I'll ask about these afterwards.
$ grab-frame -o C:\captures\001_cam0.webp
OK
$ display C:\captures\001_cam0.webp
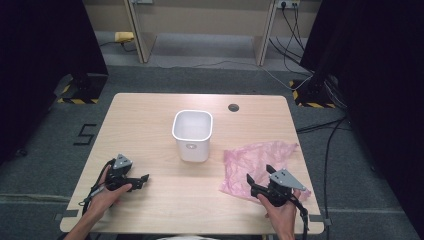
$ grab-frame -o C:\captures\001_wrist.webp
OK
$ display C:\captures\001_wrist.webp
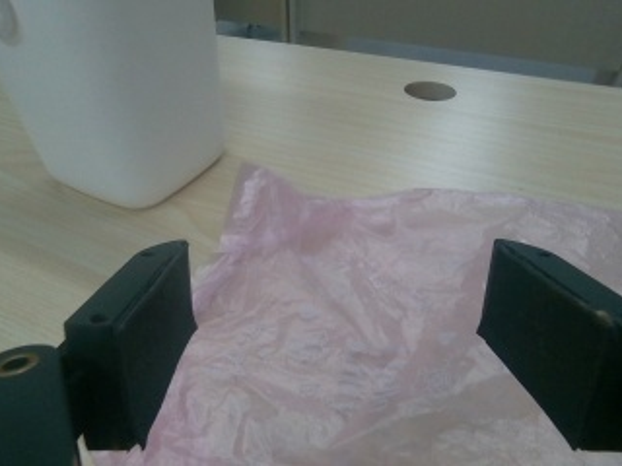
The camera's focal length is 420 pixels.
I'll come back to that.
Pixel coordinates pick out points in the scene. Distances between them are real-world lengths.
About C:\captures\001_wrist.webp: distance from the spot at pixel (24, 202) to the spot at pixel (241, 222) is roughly 157 millimeters
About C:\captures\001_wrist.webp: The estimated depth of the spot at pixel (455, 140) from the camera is 343 millimeters.
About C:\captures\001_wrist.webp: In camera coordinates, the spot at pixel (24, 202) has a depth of 276 millimeters.
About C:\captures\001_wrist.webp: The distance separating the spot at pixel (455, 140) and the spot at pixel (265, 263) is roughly 201 millimeters.
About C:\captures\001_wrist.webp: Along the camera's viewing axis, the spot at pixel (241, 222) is 241 millimeters out.
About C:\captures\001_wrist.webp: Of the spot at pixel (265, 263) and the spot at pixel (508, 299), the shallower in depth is the spot at pixel (508, 299).
